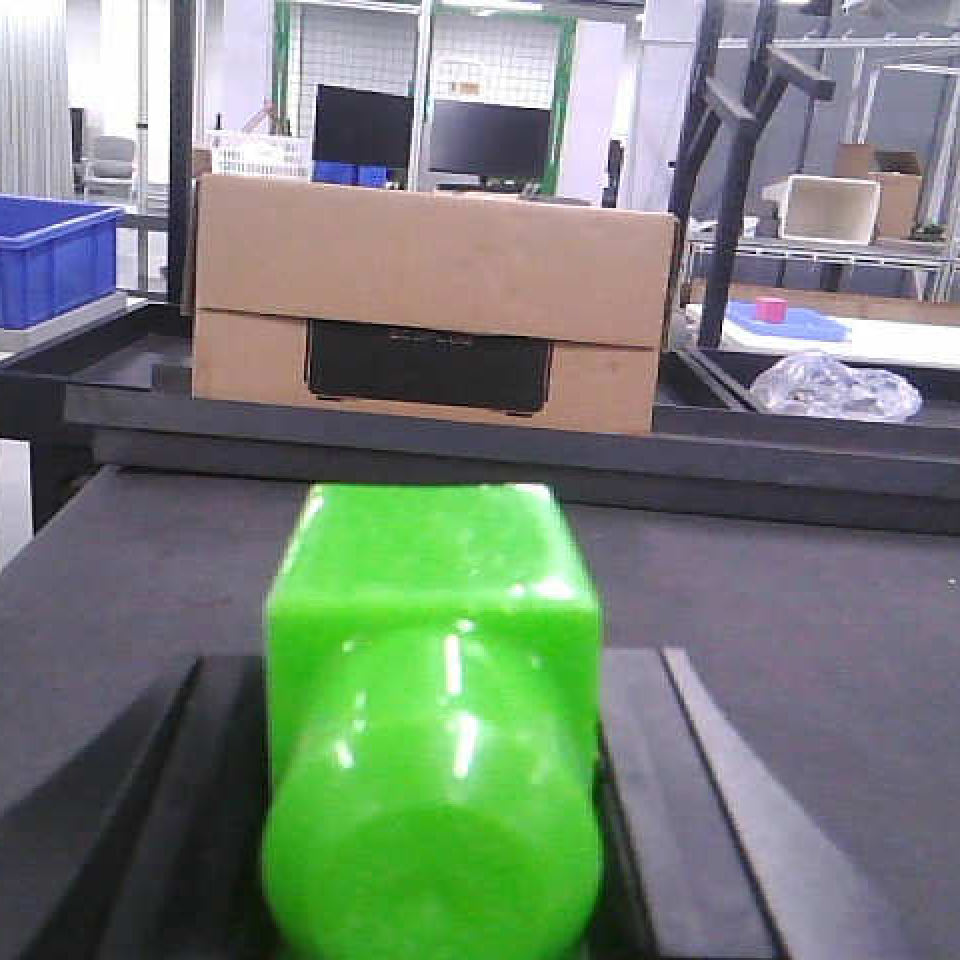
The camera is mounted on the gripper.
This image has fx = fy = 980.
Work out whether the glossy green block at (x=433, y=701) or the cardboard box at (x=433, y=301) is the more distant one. The cardboard box is the more distant one.
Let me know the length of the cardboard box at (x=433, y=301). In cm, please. I'd guess 44.4 cm.
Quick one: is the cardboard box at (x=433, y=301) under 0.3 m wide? Yes.
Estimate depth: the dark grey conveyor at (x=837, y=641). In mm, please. 752 mm from the camera.
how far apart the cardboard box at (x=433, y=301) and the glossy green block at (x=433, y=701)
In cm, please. It's about 86.8 cm.
